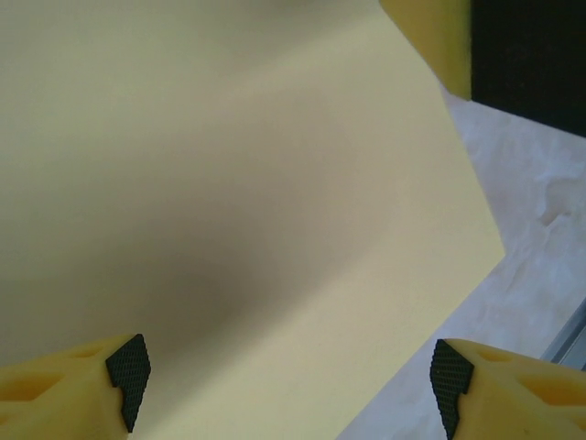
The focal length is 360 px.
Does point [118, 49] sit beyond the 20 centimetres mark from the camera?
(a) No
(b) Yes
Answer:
a
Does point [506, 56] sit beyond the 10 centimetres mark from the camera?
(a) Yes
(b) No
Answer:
b
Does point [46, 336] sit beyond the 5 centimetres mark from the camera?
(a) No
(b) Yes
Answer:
b
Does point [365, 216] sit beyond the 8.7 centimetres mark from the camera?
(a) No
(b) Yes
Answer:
b
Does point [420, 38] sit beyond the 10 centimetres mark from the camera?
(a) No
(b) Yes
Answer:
a
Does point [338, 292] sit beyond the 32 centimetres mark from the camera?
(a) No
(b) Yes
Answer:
a
